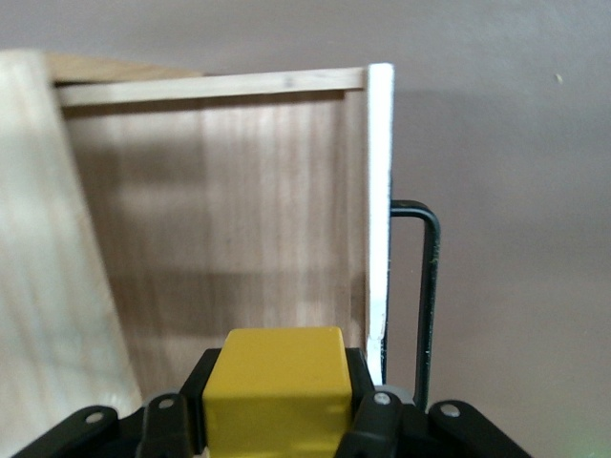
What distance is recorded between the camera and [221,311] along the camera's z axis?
23.6 cm

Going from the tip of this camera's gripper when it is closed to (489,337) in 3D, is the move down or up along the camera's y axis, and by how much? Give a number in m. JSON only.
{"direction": "down", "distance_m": 0.058}

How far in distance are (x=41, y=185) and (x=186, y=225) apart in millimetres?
66

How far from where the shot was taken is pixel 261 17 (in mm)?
324

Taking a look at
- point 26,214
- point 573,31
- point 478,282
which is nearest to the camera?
point 26,214

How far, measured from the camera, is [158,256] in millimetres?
218

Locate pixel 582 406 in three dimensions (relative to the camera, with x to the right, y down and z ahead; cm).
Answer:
(31.5, 20.2, 41.9)

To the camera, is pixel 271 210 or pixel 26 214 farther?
pixel 271 210

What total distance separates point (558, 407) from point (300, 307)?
39.2 cm

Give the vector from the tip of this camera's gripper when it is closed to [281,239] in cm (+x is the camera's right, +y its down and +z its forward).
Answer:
(-0.2, -5.5, 1.9)

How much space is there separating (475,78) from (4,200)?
34.0 centimetres

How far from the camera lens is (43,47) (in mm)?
356

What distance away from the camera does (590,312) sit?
379mm

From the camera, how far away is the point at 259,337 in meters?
0.146

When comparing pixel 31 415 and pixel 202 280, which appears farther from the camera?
pixel 202 280

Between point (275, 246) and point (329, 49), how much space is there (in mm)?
223

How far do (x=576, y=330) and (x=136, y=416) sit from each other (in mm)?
439

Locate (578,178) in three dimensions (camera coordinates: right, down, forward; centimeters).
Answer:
(24.9, -4.8, 33.7)

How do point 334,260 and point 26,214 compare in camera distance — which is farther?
point 334,260

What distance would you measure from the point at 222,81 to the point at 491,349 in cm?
39.5

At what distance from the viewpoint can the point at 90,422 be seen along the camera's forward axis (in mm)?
103

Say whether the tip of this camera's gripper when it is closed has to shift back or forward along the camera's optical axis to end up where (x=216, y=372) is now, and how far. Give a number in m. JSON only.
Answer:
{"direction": "back", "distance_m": 0.038}

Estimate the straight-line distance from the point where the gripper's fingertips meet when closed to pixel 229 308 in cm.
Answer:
8.0

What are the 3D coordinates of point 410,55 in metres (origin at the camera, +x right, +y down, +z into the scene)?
(0.090, -0.153, 0.320)

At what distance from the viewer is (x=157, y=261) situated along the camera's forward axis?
0.224m

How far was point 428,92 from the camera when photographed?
328 millimetres

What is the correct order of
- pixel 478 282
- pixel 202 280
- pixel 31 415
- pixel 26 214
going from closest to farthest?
pixel 26 214, pixel 31 415, pixel 202 280, pixel 478 282
